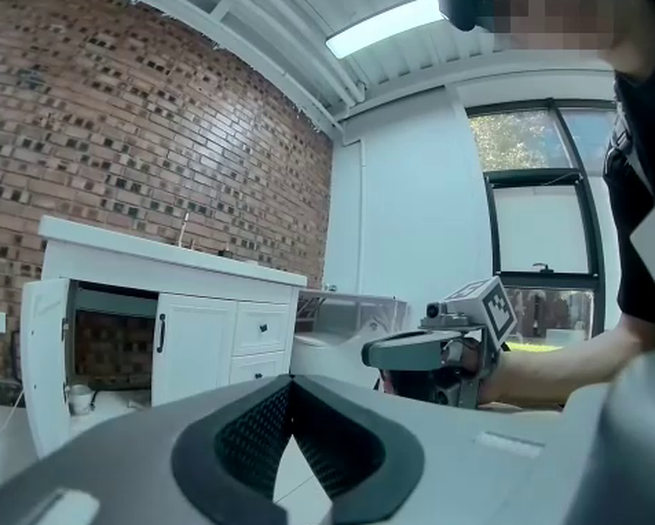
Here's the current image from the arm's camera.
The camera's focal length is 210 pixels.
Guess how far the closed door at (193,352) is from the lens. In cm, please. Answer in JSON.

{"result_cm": 57.9}

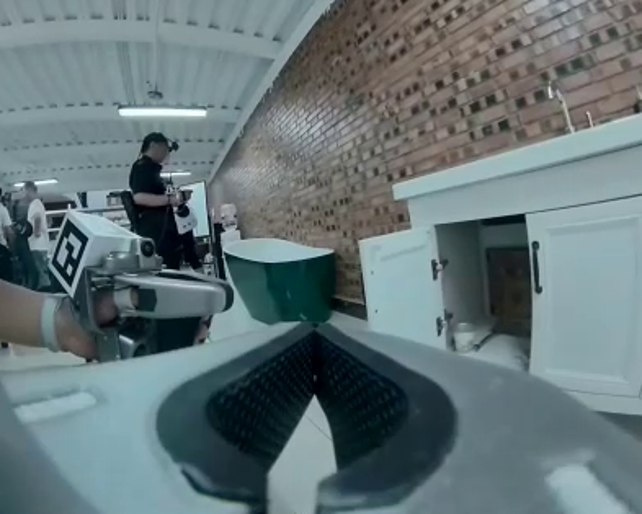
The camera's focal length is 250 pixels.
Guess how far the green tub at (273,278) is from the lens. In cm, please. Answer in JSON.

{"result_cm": 179.6}

